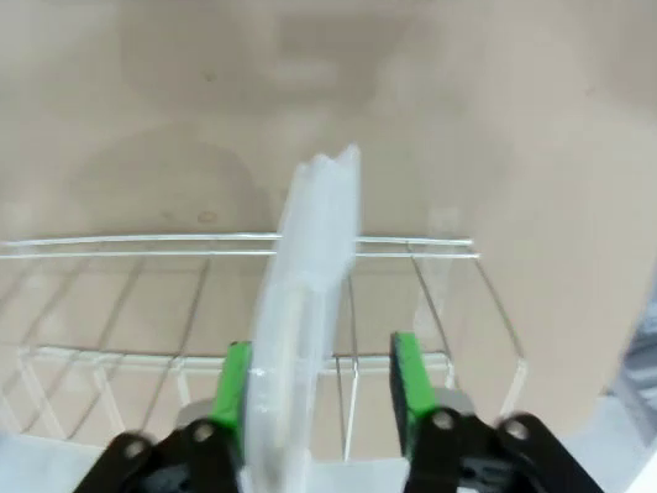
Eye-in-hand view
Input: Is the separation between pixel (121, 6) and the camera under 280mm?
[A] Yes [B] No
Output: A
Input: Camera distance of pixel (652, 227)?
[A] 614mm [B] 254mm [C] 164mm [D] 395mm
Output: B
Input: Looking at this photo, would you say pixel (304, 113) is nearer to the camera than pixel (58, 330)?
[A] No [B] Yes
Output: B
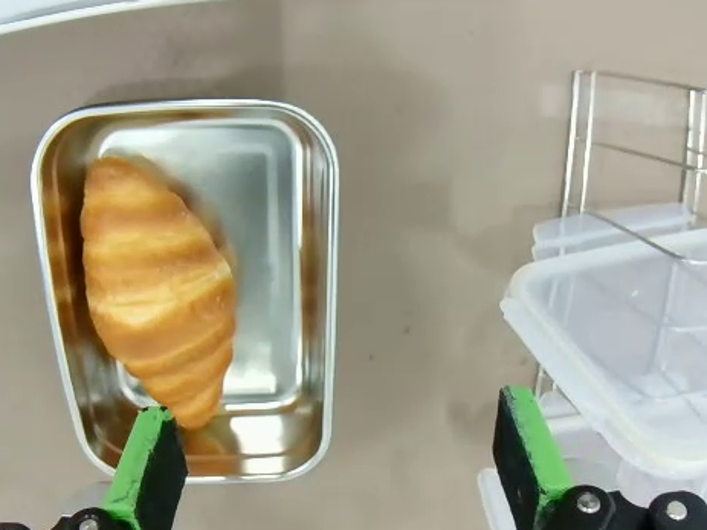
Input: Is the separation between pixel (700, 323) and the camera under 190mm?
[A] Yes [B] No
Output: B
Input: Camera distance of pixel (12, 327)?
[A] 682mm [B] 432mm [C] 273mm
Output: C
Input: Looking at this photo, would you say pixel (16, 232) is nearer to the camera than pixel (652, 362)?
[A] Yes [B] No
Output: A
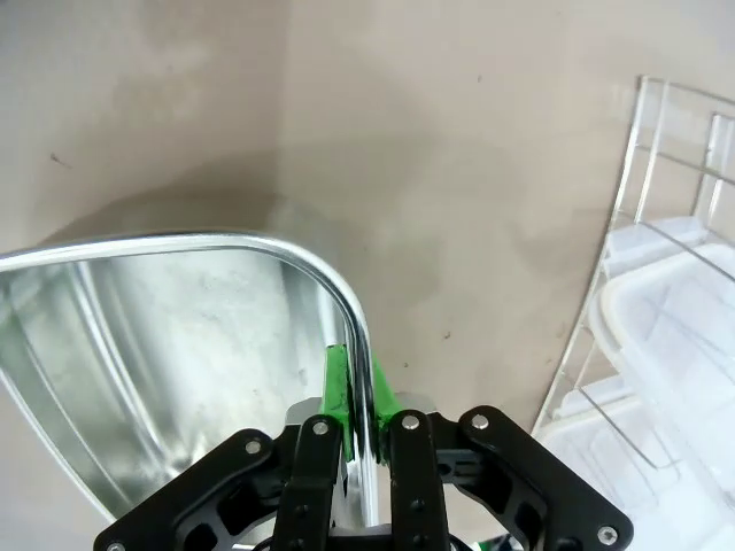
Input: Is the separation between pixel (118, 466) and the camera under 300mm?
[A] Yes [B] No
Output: A
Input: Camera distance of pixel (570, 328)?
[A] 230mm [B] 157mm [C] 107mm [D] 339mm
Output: A
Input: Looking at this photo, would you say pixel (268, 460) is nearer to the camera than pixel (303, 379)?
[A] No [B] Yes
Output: B
